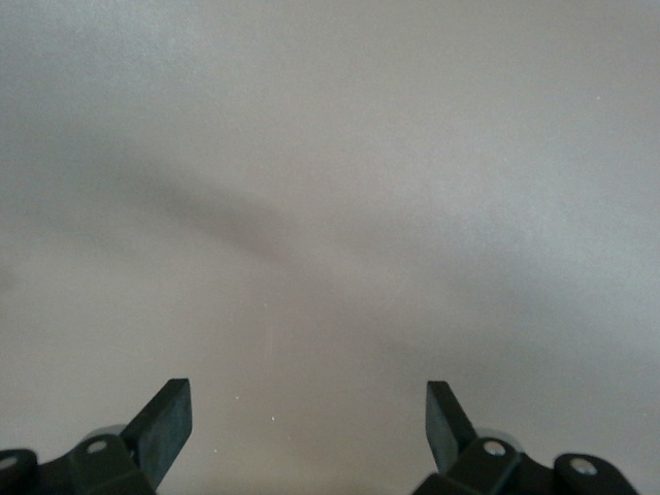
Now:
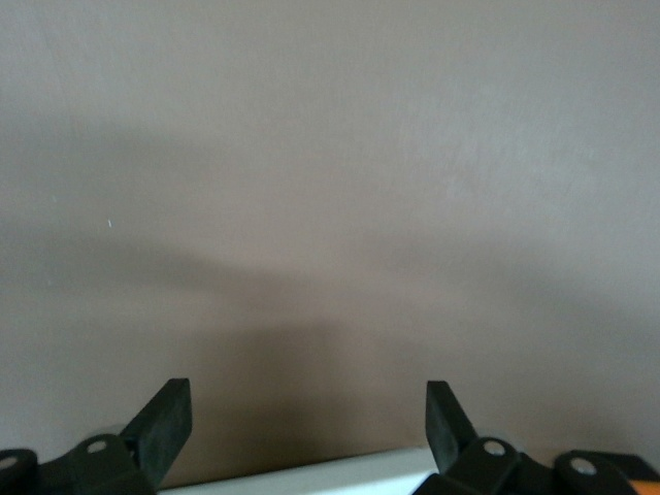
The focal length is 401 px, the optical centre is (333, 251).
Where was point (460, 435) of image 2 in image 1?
on the gripper
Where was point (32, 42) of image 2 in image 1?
[256, 299]
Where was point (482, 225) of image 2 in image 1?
[548, 452]
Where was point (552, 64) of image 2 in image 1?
[628, 355]
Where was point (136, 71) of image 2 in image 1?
[325, 325]
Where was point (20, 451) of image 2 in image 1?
on the gripper
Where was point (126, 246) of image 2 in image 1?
[281, 436]
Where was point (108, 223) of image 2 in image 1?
[273, 419]
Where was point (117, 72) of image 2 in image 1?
[310, 324]
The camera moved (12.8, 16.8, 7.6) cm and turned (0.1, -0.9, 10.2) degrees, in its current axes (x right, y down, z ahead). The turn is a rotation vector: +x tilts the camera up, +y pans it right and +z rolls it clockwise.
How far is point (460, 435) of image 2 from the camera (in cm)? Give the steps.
Same point in image 1: it moves with the camera, so can't triangulate
Depth ~ 11.6 cm
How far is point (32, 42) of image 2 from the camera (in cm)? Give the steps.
Same point in image 1: (256, 299)
Lens distortion: small
With the camera's turn undone = (256, 299) rotated by (-0.1, 0.9, -10.2) degrees = (272, 312)
Parallax in y = 312 - 42 = 270 px
Pixels from centre = 312 - 251 = 61 px
Depth = (focal length * move down - pixels from centre * move ahead) / parallax = (401 * 16.8 - 61 * 7.6) / 270 = (6736.8 - 463.6) / 270 = 6273.2 / 270 = 23.2 cm
